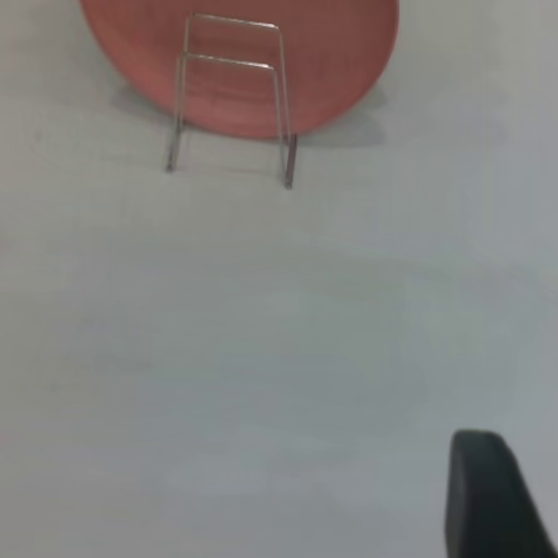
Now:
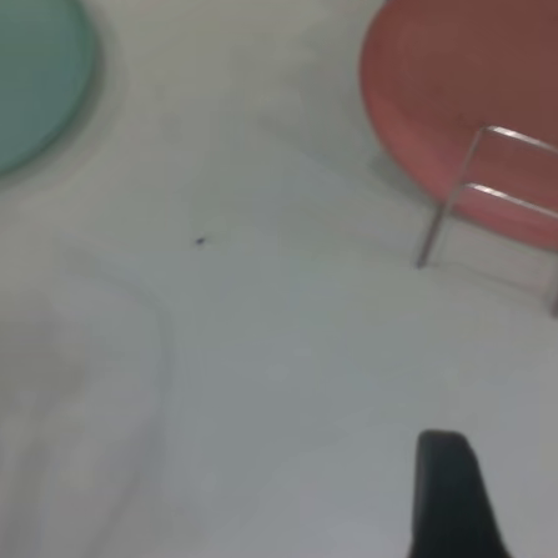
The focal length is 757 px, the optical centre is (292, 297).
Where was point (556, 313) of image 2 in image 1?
[288, 185]
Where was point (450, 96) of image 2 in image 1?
[161, 19]
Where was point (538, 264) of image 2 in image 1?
[267, 153]
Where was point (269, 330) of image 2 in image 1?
[40, 245]
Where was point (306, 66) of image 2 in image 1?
[31, 34]
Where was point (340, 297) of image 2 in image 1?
[103, 207]
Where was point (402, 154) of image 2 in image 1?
[131, 74]
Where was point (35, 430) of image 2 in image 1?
out of view
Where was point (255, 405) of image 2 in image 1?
[40, 307]
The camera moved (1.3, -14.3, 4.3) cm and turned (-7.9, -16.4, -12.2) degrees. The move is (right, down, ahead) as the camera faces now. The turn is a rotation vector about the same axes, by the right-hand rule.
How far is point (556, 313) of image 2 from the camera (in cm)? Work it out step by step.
In image 1: (288, 185)
Lens distortion: small
Corrected for the turn = (288, 185) rotated by (7.9, 16.4, 12.2) degrees = (551, 94)
Parallax in y = 94 - 313 = -219 px
Pixels from centre = 94 - 297 = -203 px
Depth = (focal length · move down - pixels from centre · move ahead) / parallax = (757 · (-14.3) - (-203) · 4.3) / (-219) = (-10825.1 - (-872.9)) / (-219) = -9952.2 / (-219) = 45.4 cm
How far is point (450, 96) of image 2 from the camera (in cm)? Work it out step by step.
In image 1: (161, 19)
Lens distortion: small
Corrected for the turn = (161, 19) rotated by (7.9, 16.4, 12.2) degrees = (454, -107)
Parallax in y = -107 - 96 = -203 px
Pixels from centre = -107 - 297 = -404 px
Depth = (focal length · move down - pixels from centre · move ahead) / parallax = (757 · (-14.3) - (-404) · 4.3) / (-203) = (-10825.1 - (-1737.2)) / (-203) = -9087.9 / (-203) = 44.8 cm
